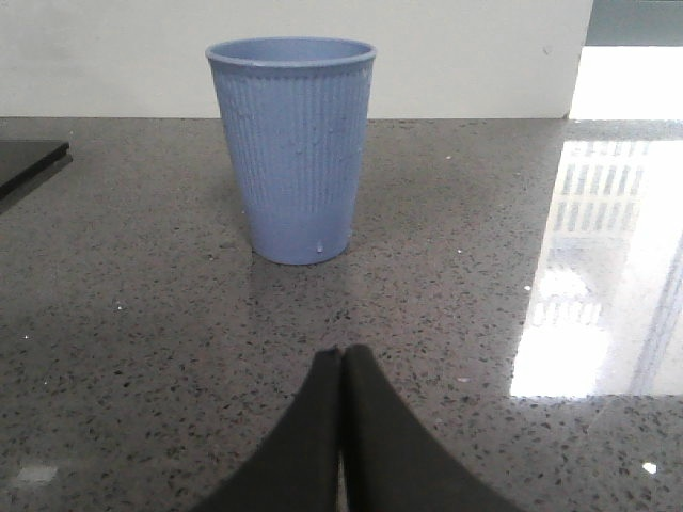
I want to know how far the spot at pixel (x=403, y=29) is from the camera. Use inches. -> 19.7 inches.
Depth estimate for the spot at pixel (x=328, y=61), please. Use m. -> 0.225 meters.
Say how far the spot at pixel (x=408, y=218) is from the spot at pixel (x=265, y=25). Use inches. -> 11.0 inches.
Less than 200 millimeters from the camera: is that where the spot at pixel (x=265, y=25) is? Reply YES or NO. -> NO.
